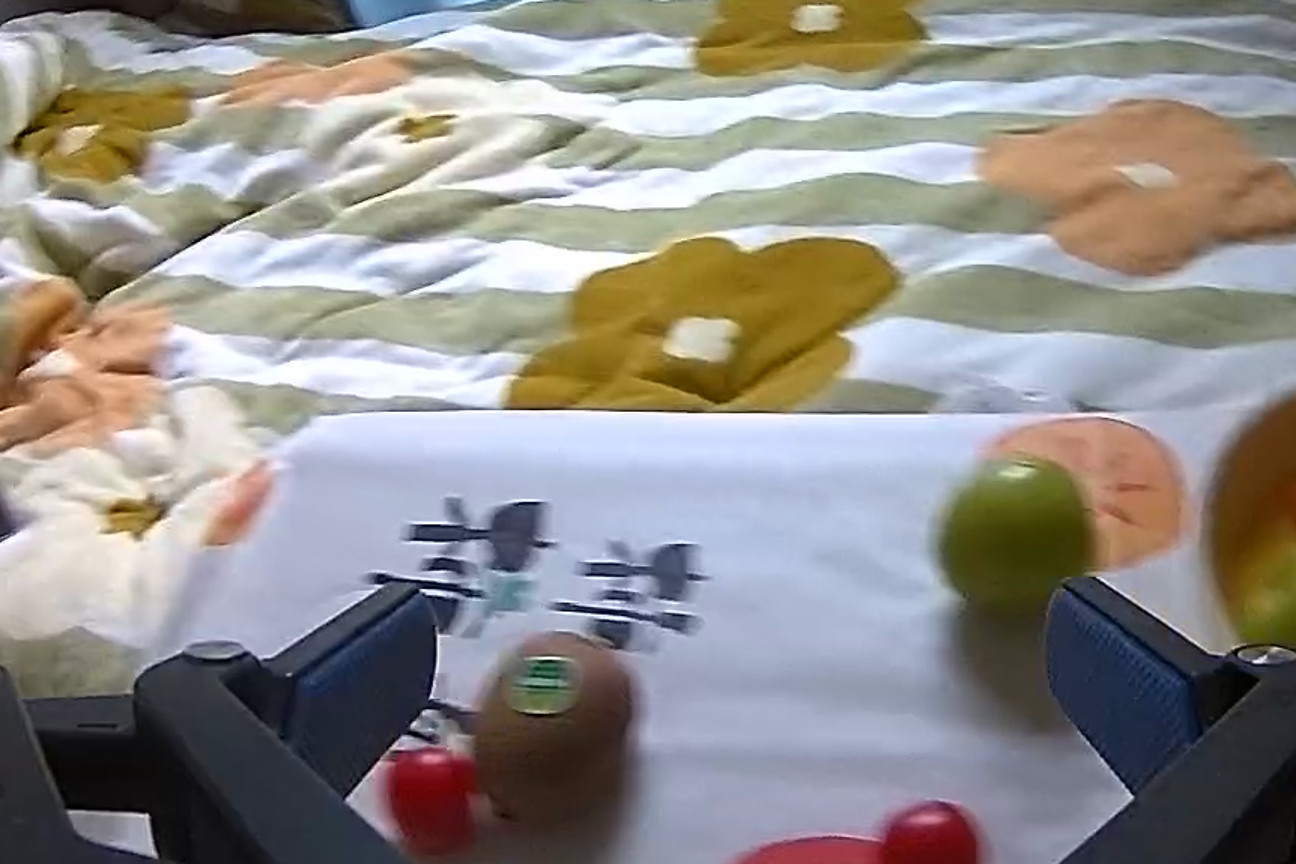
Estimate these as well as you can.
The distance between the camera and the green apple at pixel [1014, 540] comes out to 35.3 cm.
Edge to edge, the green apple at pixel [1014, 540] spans 5.1 cm.
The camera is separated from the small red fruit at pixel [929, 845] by 28.7 cm.
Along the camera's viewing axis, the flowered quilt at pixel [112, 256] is 101.3 cm out.
